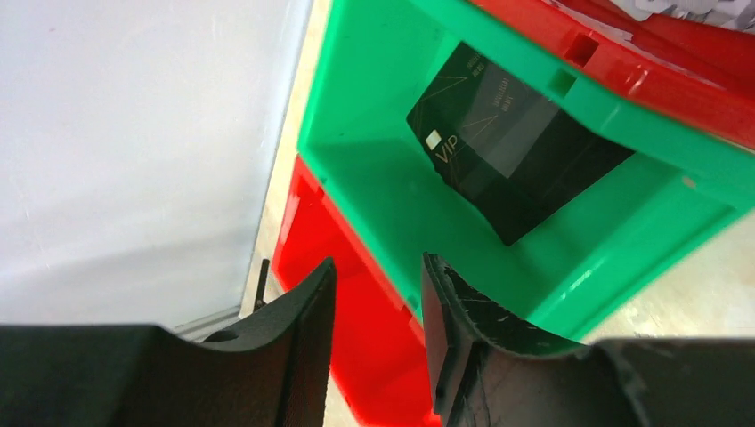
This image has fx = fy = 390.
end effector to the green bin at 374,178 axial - 0.083m
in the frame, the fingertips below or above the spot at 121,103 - Below
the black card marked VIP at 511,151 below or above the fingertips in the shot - Above
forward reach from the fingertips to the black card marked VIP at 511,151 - 0.076m
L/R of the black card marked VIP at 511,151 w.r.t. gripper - Right
